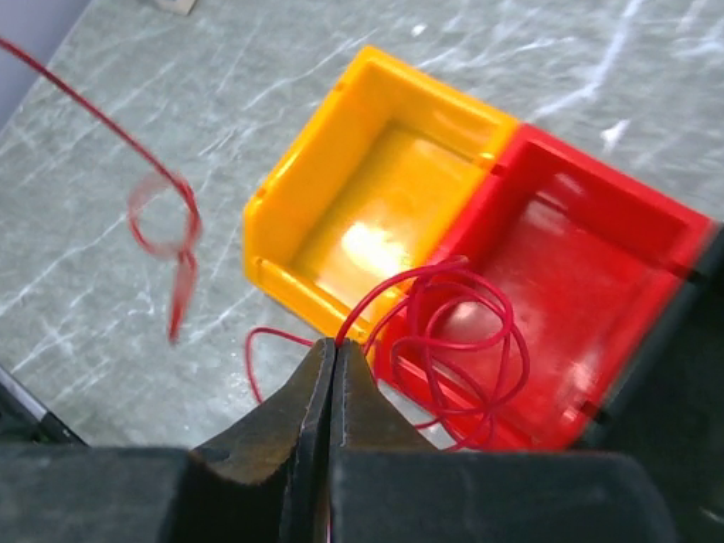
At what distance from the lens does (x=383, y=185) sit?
43.4 cm

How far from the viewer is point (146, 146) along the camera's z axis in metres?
0.50

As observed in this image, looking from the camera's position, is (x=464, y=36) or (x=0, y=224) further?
(x=0, y=224)

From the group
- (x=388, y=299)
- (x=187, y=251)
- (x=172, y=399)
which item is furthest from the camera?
(x=187, y=251)

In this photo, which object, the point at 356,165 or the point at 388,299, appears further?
the point at 356,165

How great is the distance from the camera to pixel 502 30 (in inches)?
17.44

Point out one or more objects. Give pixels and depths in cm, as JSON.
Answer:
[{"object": "red bin", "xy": [602, 254], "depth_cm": 38.1}, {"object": "red coil", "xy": [454, 345], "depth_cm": 37.7}]

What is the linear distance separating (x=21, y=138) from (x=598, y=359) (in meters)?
0.55

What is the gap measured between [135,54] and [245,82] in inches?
5.04

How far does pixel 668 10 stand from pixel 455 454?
1.589 ft

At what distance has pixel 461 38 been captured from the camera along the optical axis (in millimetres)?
450

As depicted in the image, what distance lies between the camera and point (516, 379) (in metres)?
0.38

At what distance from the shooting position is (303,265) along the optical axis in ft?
1.43

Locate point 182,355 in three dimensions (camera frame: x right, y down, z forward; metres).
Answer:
(-0.144, 0.067, 0.444)

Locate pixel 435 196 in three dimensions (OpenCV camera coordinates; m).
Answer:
(0.055, -0.056, 0.420)

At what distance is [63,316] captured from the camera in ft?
1.58

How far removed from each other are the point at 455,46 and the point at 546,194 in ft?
0.50

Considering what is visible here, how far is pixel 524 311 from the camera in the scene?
0.39 meters
